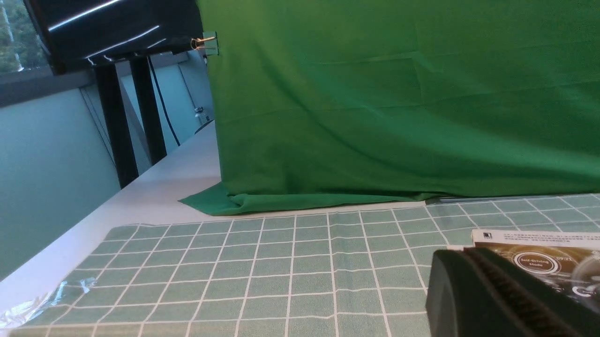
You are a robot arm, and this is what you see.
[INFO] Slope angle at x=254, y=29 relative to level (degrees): 86 degrees
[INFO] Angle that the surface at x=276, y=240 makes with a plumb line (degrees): 87 degrees
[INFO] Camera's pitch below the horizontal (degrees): 18 degrees
